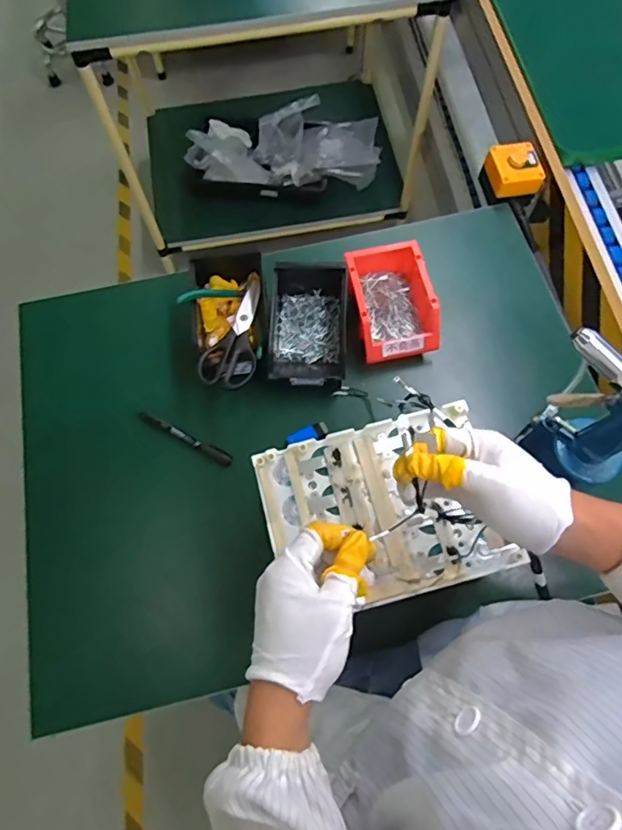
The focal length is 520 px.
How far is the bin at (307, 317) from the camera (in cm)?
75.0
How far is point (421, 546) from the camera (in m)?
0.53
